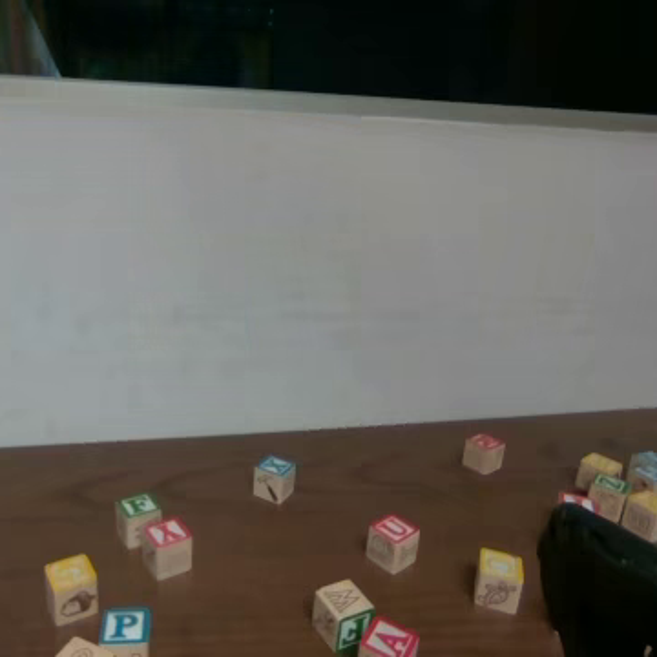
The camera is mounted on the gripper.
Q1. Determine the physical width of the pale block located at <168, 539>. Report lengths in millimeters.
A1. 38 millimetres

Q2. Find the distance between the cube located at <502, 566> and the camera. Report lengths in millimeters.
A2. 441 millimetres

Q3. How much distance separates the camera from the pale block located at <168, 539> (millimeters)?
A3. 456 millimetres

